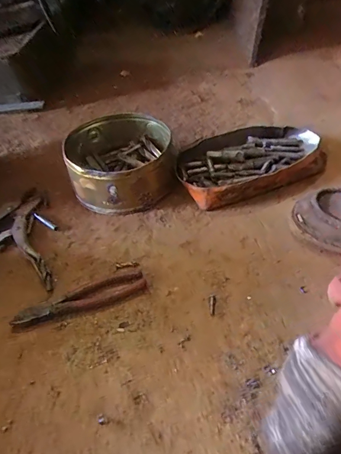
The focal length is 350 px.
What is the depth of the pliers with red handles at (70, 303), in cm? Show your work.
Opposite edges: (12, 328), (145, 278)
Real size ≈ 18.8 cm
Apparent size = √((145 − 12)² + (328 − 278)²) = 142 px
Distance = focal length × real size ÷ apparent size = 350 × 18.8 ÷ 142 = 46.3 cm
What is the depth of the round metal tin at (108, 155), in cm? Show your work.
Opposite edges: (62, 155), (176, 155)
Real size ≈ 20.6 cm
Apparent size = 176 − 62 = 114 px
Distance = focal length × real size ÷ apparent size = 350 × 20.6 ÷ 114 = 63.2 cm
